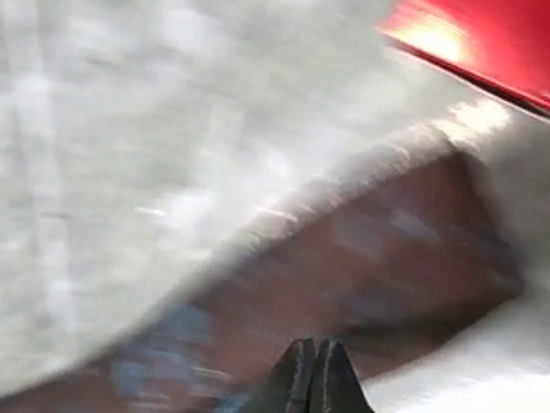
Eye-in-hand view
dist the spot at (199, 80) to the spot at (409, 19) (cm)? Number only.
10.2

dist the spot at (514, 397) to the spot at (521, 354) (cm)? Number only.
1.2

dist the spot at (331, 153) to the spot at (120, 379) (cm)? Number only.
11.9

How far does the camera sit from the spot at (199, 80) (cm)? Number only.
21.4

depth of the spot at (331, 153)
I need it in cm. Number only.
19.3

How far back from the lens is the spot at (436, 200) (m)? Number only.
0.177

